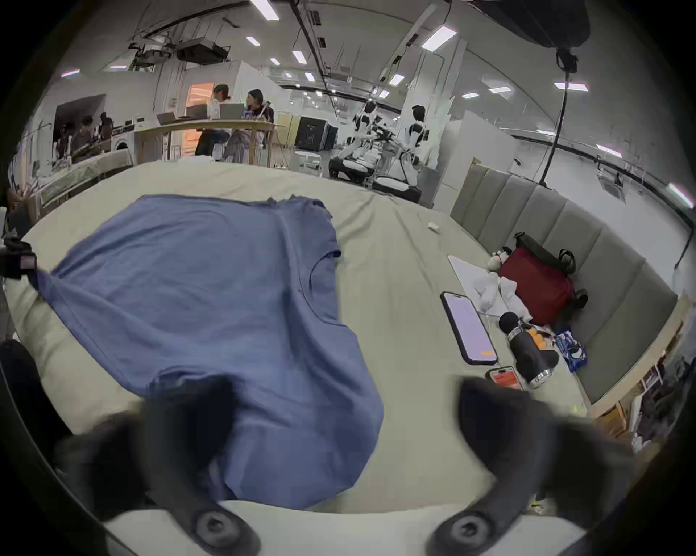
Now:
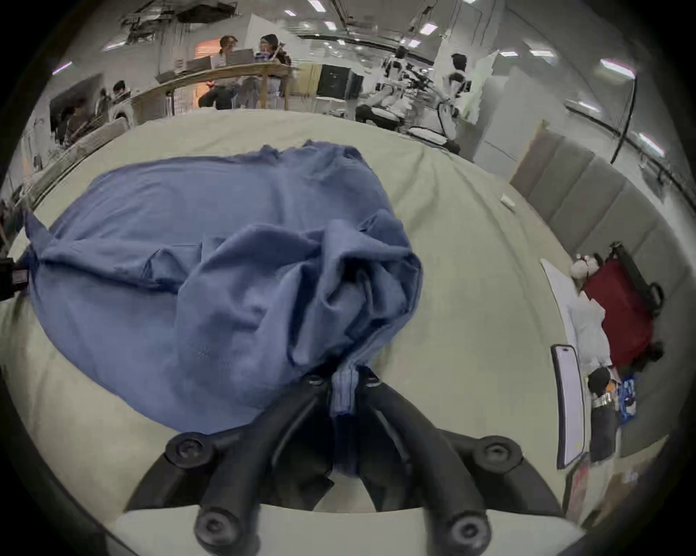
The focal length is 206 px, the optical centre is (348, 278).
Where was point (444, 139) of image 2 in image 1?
[406, 186]
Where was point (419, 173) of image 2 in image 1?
[361, 214]
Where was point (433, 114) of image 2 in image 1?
[396, 164]
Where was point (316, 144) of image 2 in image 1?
[297, 198]
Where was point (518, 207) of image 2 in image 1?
[446, 229]
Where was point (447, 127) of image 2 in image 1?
[409, 175]
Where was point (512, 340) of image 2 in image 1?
[401, 283]
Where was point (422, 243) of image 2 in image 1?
[350, 245]
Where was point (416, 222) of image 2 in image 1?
[349, 237]
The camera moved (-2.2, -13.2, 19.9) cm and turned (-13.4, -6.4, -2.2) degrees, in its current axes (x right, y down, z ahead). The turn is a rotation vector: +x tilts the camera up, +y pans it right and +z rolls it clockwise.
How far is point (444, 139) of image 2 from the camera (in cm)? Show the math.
In image 1: (406, 186)
Lens distortion: too large to triangulate
Depth ≈ 196.4 cm
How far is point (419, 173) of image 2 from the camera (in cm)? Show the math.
In image 1: (361, 214)
Lens distortion: too large to triangulate
Depth ≈ 35.4 cm
